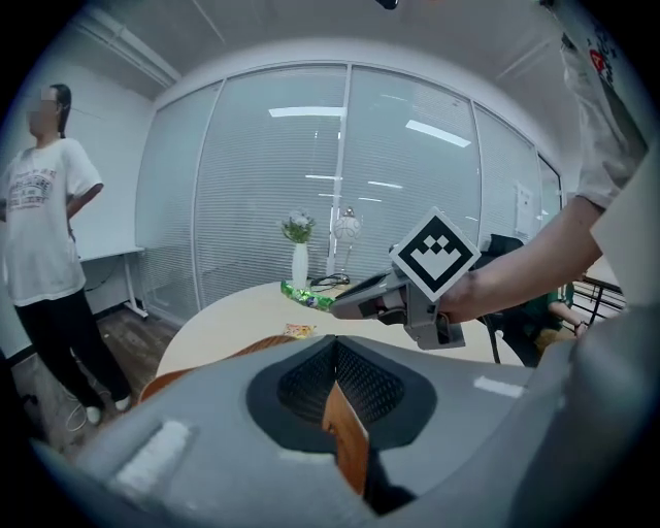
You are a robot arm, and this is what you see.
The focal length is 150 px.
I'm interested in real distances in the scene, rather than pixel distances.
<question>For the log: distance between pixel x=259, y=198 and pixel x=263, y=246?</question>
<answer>I get 32.2 centimetres.</answer>
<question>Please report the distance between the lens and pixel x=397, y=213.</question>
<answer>About 91.0 centimetres from the camera.</answer>
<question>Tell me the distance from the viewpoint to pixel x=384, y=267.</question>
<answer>Close to 96.5 centimetres.</answer>
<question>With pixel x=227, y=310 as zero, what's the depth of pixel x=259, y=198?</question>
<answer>Pixel x=259, y=198 sits 49.8 centimetres further back.</answer>
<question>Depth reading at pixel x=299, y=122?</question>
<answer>It's roughly 83.3 centimetres from the lens.</answer>
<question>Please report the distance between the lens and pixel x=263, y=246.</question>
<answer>Somewhere near 97.8 centimetres.</answer>
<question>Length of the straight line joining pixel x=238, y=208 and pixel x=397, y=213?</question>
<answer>About 104.6 centimetres, straight-line.</answer>
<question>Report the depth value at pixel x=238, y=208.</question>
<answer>I'd say 94.1 centimetres.</answer>
